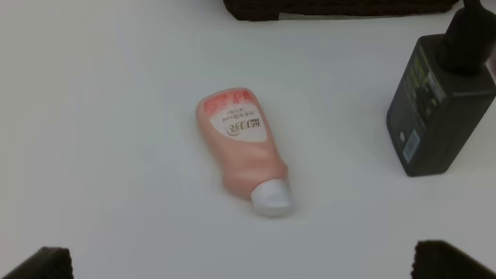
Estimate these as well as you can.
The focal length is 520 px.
If x were measured rightward from the left edge, which of the dark green pump bottle at column 441, row 110 and the image centre would have the higher x, the object or the centre?
the object
Would a coin placed midway between the pink tube and the dark green pump bottle at column 441, row 110 be on the right of the dark green pump bottle at column 441, row 110 in the photo?
no
